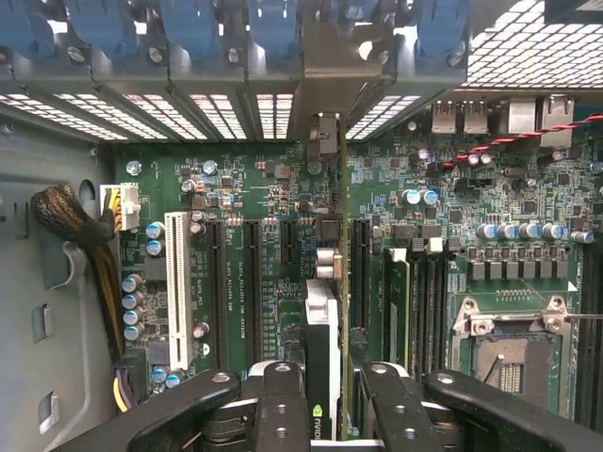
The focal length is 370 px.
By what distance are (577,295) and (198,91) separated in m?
0.245

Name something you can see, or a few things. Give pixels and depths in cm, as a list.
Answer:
- motherboard (253, 188): 20.8 cm
- gpu (324, 315): 13.1 cm
- processor socket (509, 358): 22.3 cm

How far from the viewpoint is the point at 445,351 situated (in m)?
0.220

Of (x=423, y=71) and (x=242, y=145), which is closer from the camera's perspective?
(x=423, y=71)

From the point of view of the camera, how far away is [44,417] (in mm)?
151

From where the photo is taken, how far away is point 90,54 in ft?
0.312

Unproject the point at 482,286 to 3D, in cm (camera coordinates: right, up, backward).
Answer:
(10.9, -3.4, -22.1)

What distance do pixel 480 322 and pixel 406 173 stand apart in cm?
9.8

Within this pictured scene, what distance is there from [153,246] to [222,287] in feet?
0.145

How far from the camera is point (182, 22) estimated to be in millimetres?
84

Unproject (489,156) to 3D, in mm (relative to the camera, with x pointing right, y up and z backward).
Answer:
(105, 41, -204)

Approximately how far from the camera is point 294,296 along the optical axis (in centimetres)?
21.5

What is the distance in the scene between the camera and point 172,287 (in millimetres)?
197

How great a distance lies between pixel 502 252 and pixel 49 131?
241 mm

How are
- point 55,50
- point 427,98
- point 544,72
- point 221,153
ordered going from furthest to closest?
1. point 221,153
2. point 544,72
3. point 427,98
4. point 55,50

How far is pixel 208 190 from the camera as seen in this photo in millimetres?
207

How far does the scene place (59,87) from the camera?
10.2 cm

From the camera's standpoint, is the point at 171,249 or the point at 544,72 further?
the point at 171,249
